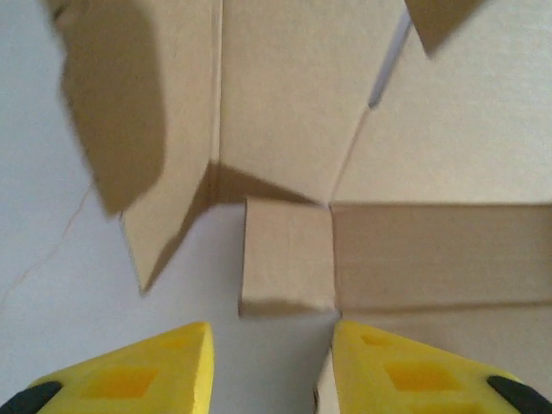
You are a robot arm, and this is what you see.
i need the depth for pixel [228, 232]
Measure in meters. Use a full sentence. The range from the camera to pixel [228, 232] is 0.16 m.
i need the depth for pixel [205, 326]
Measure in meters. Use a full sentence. The range from the camera to pixel [205, 326] is 0.09 m.
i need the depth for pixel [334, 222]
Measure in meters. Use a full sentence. The range from the camera to pixel [334, 222] is 0.17 m.
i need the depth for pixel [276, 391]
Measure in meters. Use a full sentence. The range from the camera to pixel [276, 391] is 0.16 m.
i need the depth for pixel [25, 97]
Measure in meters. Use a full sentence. The range from the camera to pixel [25, 97] is 0.16 m.
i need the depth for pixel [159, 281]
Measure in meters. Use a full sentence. The range from the camera to pixel [159, 281] is 0.15 m.
